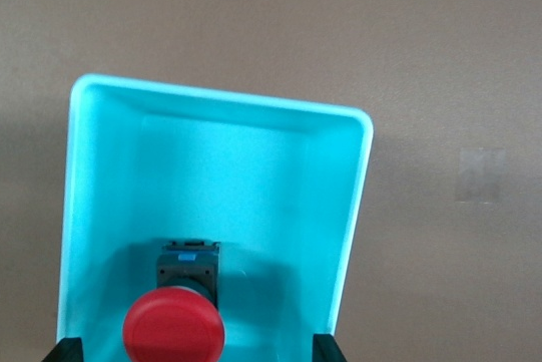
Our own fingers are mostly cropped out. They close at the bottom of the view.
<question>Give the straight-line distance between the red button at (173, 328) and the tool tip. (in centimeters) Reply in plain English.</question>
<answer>The separation between the fingertips and the red button at (173, 328) measures 2.7 cm.</answer>
